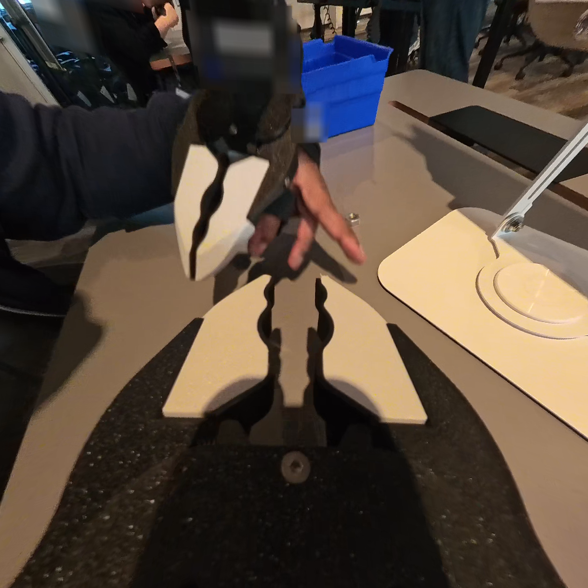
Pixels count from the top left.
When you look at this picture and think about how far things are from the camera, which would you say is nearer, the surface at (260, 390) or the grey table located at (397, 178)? The surface at (260, 390).
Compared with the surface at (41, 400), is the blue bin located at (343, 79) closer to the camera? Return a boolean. False
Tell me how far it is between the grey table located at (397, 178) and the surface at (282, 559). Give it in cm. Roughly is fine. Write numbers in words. Forty-one centimetres.
